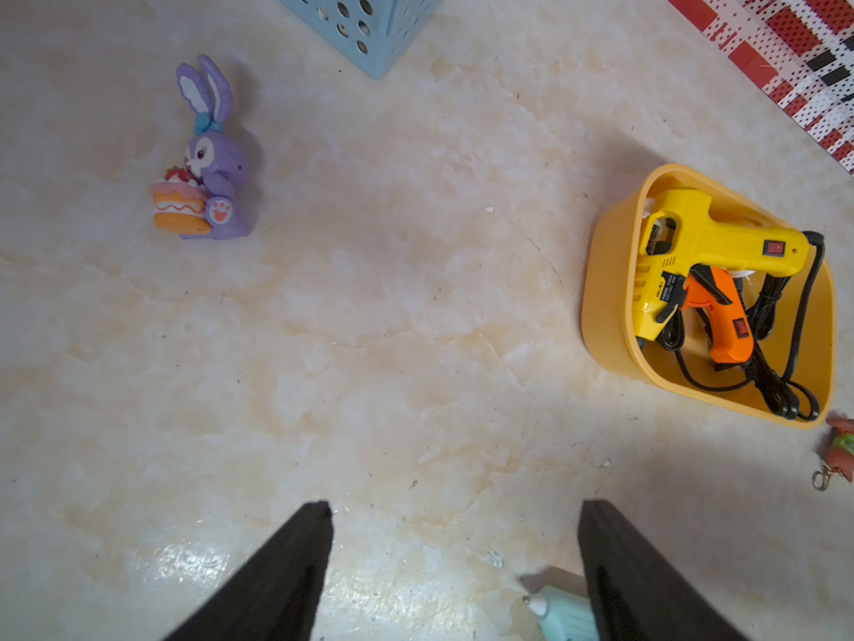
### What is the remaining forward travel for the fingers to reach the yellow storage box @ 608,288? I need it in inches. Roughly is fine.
Around 7 in to go.

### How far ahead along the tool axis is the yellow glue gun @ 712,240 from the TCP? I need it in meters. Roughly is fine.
Around 0.19 m forward.

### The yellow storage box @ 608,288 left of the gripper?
no

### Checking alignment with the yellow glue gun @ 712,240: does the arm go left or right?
Right, as far as I can tell.

